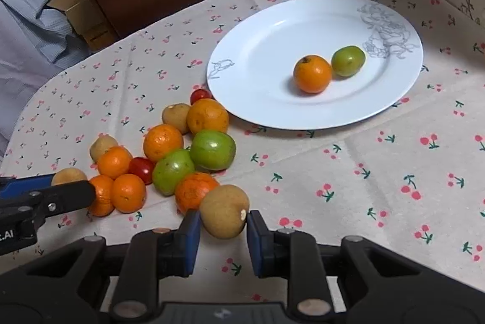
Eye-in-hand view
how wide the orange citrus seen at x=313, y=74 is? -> 3.0 centimeters
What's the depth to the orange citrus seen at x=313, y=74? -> 22.9 centimeters
